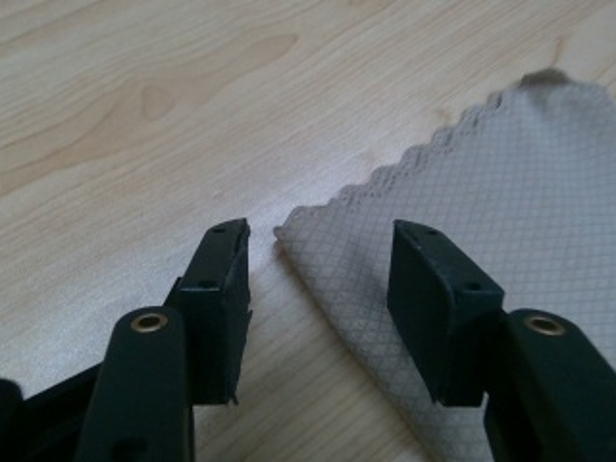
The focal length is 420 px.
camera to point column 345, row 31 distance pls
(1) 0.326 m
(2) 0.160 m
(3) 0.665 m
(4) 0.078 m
(2) 0.160 m
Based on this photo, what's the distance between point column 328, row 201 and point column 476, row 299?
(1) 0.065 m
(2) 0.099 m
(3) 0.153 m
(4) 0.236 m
(1) 0.065 m
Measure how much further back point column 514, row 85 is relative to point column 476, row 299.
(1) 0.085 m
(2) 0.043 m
(1) 0.085 m
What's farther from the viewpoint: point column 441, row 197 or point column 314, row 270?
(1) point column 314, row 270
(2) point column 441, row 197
(2) point column 441, row 197
